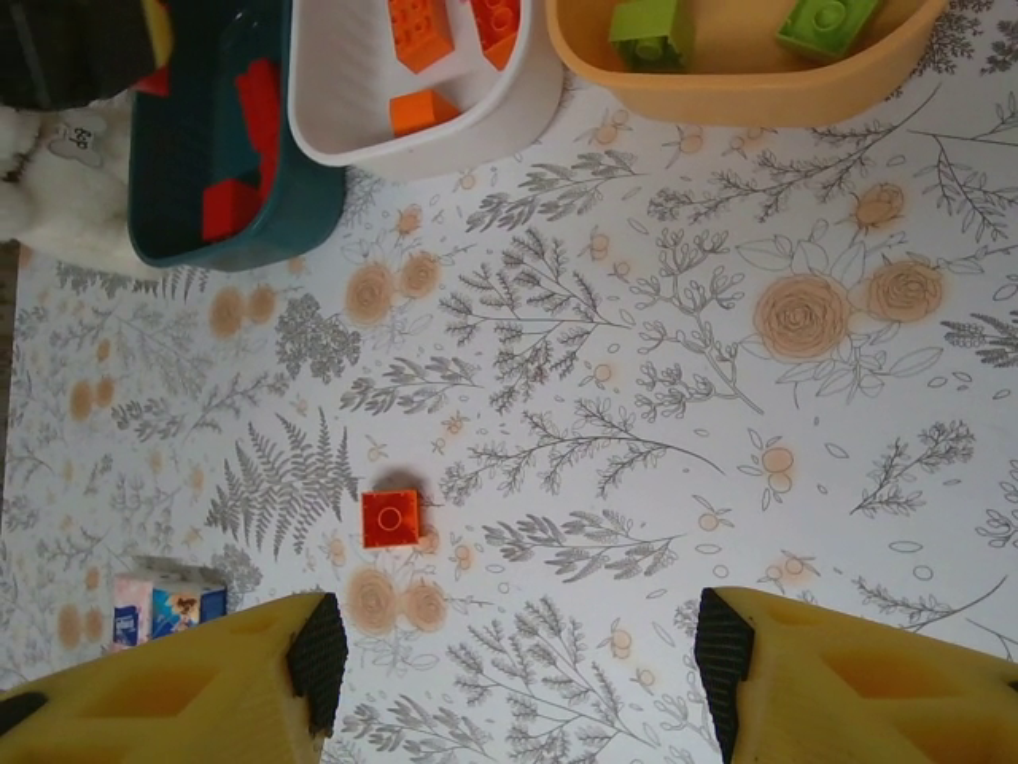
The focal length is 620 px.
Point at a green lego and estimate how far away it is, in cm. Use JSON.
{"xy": [818, 31], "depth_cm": 27.0}
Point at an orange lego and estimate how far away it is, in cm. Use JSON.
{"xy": [422, 35], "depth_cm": 37.6}
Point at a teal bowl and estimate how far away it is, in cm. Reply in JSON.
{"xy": [188, 136], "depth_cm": 47.9}
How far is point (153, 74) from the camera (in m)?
0.330
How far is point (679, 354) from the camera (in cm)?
30.4
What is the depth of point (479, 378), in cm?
36.0
